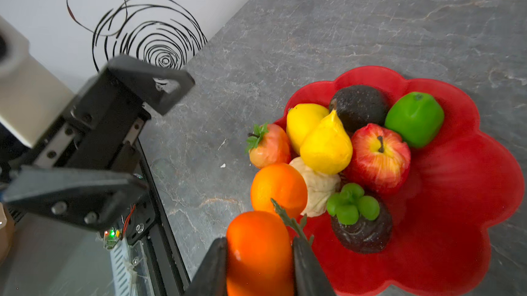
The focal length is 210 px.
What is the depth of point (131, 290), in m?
0.334
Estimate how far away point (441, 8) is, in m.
0.341
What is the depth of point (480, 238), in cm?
16.8
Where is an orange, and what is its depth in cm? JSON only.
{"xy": [278, 182], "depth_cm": 14.9}
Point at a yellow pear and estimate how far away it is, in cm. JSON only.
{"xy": [327, 148], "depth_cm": 20.7}
